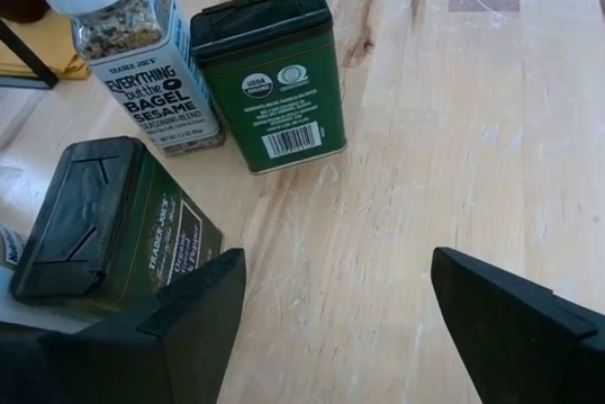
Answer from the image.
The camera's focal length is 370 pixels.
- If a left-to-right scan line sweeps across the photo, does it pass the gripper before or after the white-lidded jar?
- After.
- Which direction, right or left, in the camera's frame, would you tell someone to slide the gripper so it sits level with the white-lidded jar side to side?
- Left.
